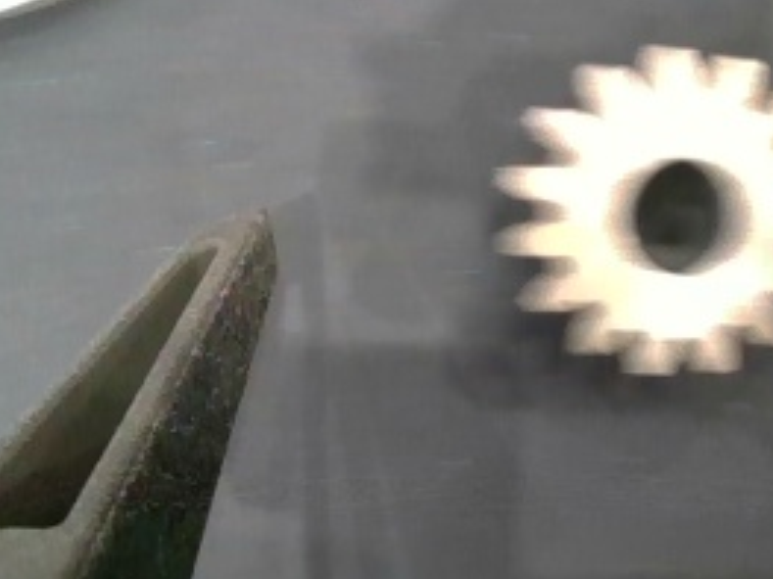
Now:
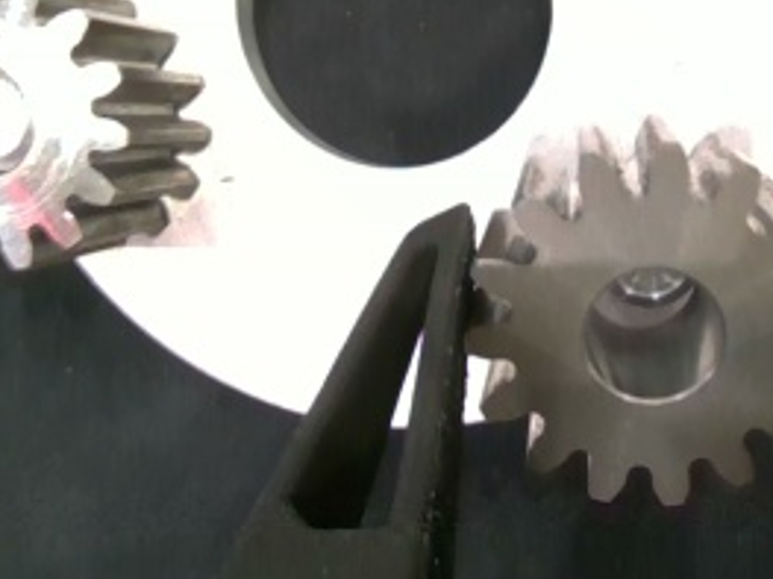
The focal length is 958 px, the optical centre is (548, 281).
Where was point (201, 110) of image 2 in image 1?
out of view
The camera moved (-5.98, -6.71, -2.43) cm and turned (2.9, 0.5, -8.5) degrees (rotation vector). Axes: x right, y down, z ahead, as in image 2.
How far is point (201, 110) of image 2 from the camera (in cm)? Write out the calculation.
In image 1: out of view, so can't triangulate
Estimated depth ≈ 15.2 cm
